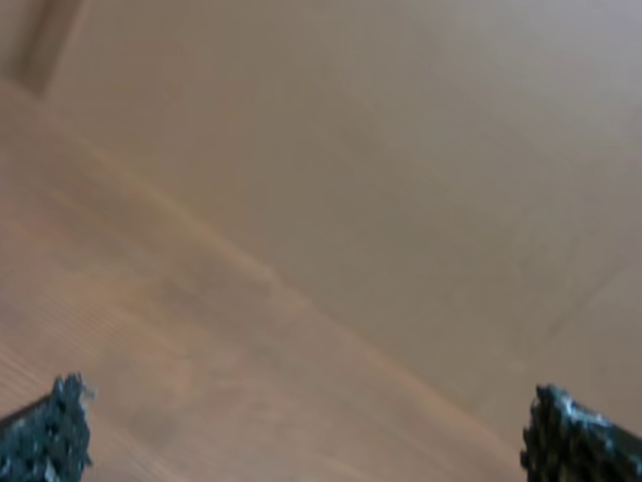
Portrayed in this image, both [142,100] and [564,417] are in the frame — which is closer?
[564,417]

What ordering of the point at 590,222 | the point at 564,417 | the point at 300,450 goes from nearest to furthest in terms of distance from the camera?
the point at 564,417
the point at 300,450
the point at 590,222

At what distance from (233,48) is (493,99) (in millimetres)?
346

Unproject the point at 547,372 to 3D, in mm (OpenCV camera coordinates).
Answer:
(336, 196, 696)

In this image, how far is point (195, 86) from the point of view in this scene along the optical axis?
2.158 ft

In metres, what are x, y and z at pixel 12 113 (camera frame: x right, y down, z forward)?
(-0.412, -0.170, 0.618)

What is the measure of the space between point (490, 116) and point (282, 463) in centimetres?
47.4

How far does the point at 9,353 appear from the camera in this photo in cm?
36.1

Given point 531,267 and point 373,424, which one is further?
point 531,267

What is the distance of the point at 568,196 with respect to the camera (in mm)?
614

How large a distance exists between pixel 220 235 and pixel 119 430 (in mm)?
365

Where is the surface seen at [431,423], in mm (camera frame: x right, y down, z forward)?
(151, 249, 638)

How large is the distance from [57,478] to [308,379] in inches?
19.27

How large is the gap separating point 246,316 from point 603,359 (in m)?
0.514

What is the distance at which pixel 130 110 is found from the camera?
26.97 inches

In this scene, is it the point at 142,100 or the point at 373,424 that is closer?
the point at 373,424

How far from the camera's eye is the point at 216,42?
2.085ft

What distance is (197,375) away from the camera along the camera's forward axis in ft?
1.507

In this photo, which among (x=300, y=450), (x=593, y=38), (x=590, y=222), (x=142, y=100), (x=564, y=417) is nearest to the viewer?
(x=564, y=417)

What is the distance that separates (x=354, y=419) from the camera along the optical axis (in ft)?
1.805

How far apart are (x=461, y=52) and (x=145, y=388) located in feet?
1.704

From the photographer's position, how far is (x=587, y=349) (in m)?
0.675

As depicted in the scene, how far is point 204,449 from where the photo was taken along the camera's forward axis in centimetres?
39.8
